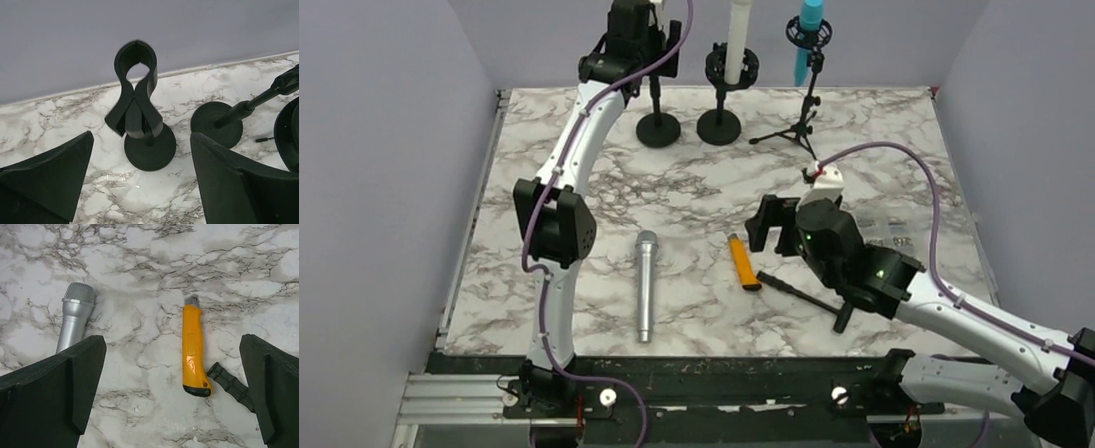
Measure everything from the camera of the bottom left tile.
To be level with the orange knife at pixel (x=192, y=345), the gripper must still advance 9.4 centimetres.
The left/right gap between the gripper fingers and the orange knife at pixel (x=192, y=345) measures 2.2 centimetres right.
